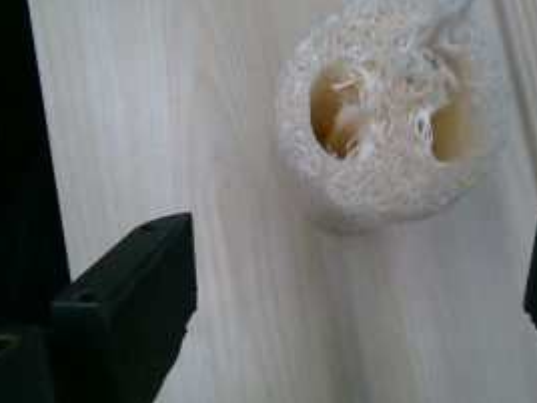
| camera-to-loofah sponge distance (centimeters) | 11.3 |
| the loofah sponge real width (centimeters) | 6.1 |
